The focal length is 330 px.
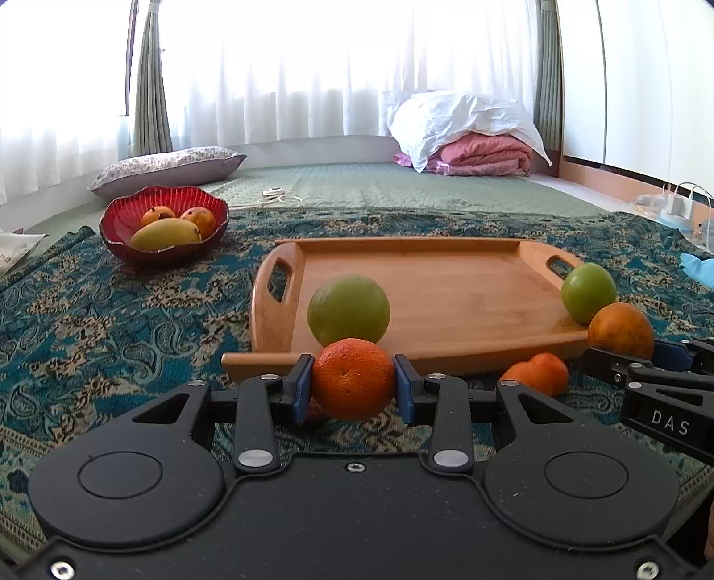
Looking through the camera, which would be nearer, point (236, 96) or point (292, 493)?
point (292, 493)

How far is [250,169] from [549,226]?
145.0 cm

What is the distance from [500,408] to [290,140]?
1750 mm

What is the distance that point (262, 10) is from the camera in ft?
4.119

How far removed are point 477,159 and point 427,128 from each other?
25.7 centimetres

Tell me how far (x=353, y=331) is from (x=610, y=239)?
0.664 m

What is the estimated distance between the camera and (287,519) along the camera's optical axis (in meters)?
0.044

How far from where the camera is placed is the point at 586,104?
3.905 ft

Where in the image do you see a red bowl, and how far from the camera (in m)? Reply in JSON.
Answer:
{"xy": [134, 250], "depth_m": 0.375}

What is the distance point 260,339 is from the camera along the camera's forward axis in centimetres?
23.3

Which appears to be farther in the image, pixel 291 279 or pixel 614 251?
pixel 614 251

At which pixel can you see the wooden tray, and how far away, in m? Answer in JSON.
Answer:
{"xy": [429, 268], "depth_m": 0.395}

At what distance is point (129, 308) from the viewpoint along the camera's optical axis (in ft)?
1.044

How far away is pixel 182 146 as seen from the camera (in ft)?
5.057

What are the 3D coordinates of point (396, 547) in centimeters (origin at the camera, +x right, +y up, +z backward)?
(0.6, -4.1, -3.9)

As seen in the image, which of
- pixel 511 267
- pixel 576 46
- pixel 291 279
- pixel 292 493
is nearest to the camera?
pixel 292 493

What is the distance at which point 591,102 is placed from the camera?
1.139 meters

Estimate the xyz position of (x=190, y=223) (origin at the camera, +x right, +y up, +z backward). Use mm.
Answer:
(-240, 84, -441)

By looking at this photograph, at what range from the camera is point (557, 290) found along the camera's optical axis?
13.36 inches
